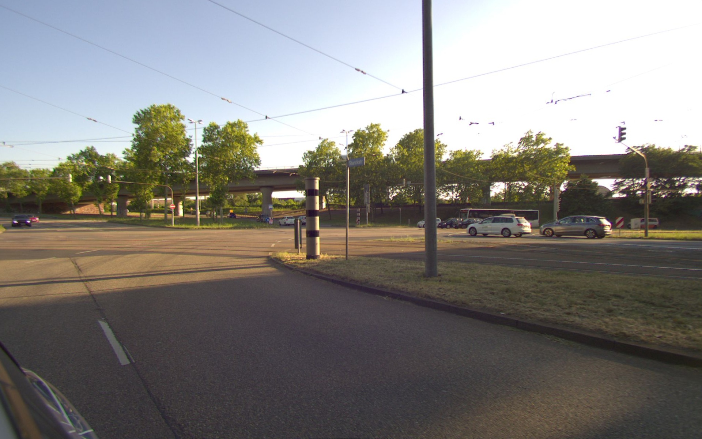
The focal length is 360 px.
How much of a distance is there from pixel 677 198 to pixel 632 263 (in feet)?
269

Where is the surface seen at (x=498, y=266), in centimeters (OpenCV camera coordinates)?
(350, 107, 835)

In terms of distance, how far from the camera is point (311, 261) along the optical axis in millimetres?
9772

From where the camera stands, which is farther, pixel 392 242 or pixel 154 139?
pixel 154 139

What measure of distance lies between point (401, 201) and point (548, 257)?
53529 mm

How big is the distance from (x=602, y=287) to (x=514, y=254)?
5.66 m

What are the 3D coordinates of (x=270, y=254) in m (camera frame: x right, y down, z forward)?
(-2.67, 1.26, 12.88)

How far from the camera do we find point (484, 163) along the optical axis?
7737 centimetres

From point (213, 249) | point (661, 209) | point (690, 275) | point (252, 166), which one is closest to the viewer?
point (690, 275)

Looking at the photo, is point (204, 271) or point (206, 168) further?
point (206, 168)

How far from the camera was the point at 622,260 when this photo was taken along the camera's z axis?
31.0 ft

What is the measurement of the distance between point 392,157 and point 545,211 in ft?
120

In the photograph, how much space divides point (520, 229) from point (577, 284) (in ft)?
64.3

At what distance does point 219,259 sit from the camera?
38.9 feet

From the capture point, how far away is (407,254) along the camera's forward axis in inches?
472

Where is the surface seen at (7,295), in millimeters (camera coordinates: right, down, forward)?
(-6550, 1441, 7064)

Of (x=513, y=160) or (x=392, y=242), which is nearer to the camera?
(x=392, y=242)

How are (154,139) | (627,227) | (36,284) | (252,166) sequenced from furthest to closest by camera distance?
(252,166)
(154,139)
(627,227)
(36,284)

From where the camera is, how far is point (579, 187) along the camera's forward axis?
7120 centimetres

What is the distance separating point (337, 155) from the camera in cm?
7971

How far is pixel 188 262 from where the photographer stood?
11247mm

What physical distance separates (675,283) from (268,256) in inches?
404

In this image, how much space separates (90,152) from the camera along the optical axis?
79927 mm
